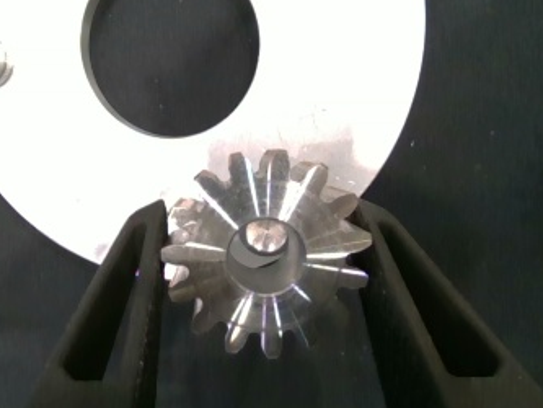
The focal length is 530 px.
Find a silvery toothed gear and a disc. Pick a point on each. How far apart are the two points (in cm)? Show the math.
Silvery toothed gear: pixel (263, 240), depth ≈ 10.0 cm
Disc: pixel (75, 167), depth ≈ 16.2 cm
Difference across the image ≈ 5.6 cm
Depth difference = 16.2 − 10.0 = 6.2 cm
Straight-line distance = √(difference across the image² + depth difference²) = √(5.6² + 6.2²) = 8.4 cm
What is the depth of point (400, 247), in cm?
10.2
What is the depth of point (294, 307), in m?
0.103
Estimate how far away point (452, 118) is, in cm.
15.0
